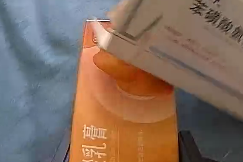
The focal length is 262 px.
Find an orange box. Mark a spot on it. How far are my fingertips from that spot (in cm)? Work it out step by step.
Where the fingertips would meet: pixel (128, 137), depth ≈ 13.1 cm
Orange box: pixel (124, 140), depth ≈ 9.8 cm
Ahead = object depth − fingertip depth = 9.8 − 13.1 = -3.3 cm
Right of the fingertips ≈ -0.1 cm
Down from the fingertips ≈ -0.8 cm
Total distance = √(ahead² + right² + down²) = √((-3.3)² + (-0.1)² + (-0.8)²) = 3.4 cm
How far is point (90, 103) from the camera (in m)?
0.11
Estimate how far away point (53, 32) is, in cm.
16.5
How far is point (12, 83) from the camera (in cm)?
14.0
